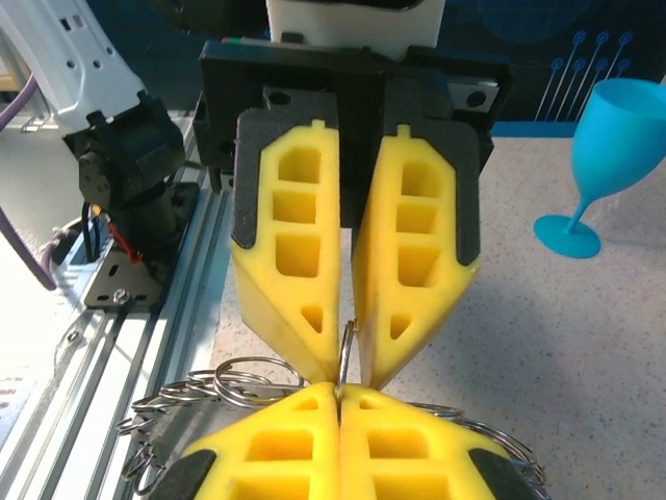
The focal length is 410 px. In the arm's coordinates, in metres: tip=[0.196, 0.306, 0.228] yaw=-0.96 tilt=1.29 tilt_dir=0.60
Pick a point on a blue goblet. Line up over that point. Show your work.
Blue goblet: at (620, 132)
Where the gripper would land: (340, 405)
Error right in the picture ≈ 0.246 m
Error up in the picture ≈ 0.281 m
Picture right, in the arm's axes = (cos(yaw), sin(yaw)) = (cos(-0.96), sin(-0.96)) = (0.574, -0.819)
Picture up, in the arm's axes = (-sin(yaw), cos(yaw)) = (0.819, 0.574)
Move = error right * picture right + error up * picture up = 0.246 * (0.574, -0.819) + 0.281 * (0.819, 0.574) = (0.371, -0.040) m
Target = tip + move = (0.196, 0.306) + (0.371, -0.040) = (0.567, 0.266) m
Distance to move = sqrt(0.371^2 + (-0.040)^2) = 0.373 m
Lined up before the move (within 0.02 m)? 0.373 >= 0.02, so no
